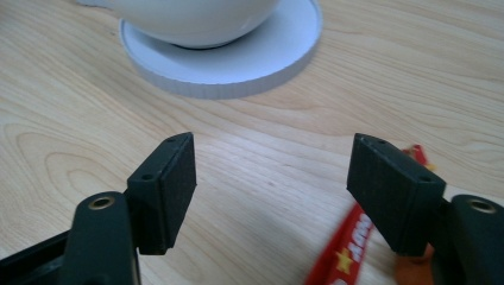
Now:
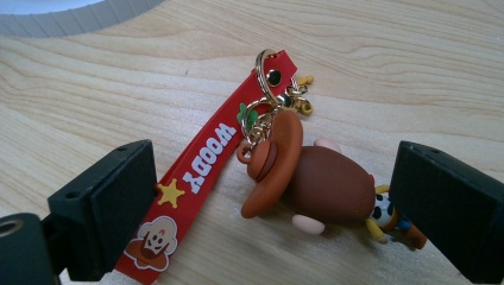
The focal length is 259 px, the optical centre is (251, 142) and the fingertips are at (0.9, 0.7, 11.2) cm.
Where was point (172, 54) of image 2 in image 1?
[309, 127]
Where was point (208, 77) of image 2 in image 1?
[342, 153]
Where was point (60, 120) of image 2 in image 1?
[223, 175]
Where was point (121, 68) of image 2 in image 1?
[269, 134]
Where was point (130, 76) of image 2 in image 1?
[277, 143]
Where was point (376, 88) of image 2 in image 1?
[490, 182]
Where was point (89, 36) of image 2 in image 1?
[237, 101]
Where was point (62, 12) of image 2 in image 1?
[226, 84]
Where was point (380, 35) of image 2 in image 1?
[488, 131]
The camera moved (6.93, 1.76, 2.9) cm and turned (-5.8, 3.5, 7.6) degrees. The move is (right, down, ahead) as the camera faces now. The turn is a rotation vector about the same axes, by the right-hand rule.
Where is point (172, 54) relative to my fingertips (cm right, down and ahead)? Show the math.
Match in image 1: (309, 127)
Lens distortion: small
Corrected for the turn = (309, 127) rotated by (5.8, -3.5, -7.6) degrees = (289, 94)
Parallax in x = 289 - 172 = 117 px
Pixels from centre = 289 - 251 = 38 px
Depth = (focal length * move right - pixels from centre * move ahead) / parallax = (259 * 6.93 - 38 * 2.9) / 117 = (1794.87 - 110.2) / 117 = 1684.67 / 117 = 14.4 cm
Right of the camera = (x - centre x) * depth / focal length = (172 - 251) * 14.4 / 259 = -4.4 cm
Down from the camera = (y - centre y) * depth / focal length = (54 - 142) * 14.4 / 259 = -4.9 cm
Offset = (right, down, depth) - fingertips = (-4.4, -4.9, 14.4) - (0.9, 0.7, 11.2) = (-5.3, -5.6, 3.2) cm
Would the fingertips close on that exact spot? no
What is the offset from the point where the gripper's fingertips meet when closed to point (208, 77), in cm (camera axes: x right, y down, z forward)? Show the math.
Match in image 1: (342, 153)
Lens distortion: small
Corrected for the turn = (342, 153) rotated by (5.8, -3.5, -7.6) degrees = (324, 116)
Parallax in x = 324 - 208 = 116 px
Pixels from centre = 324 - 251 = 73 px
Depth = (focal length * move right - pixels from centre * move ahead) / parallax = (259 * 6.93 - 73 * 2.9) / 116 = (1794.87 - 211.7) / 116 = 1583.17 / 116 = 13.6 cm
Right of the camera = (x - centre x) * depth / focal length = (208 - 251) * 13.6 / 259 = -2.3 cm
Down from the camera = (y - centre y) * depth / focal length = (77 - 142) * 13.6 / 259 = -3.4 cm
Offset = (right, down, depth) - fingertips = (-2.3, -3.4, 13.6) - (0.9, 0.7, 11.2) = (-3.2, -4.1, 2.4) cm
Would the fingertips close on that exact spot? no
